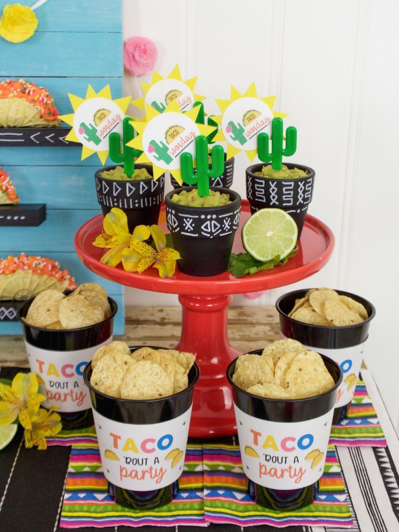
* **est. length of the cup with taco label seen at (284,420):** 5.7 inches.
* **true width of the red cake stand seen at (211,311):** 10.2 inches.
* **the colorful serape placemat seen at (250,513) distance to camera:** 32.3 inches.
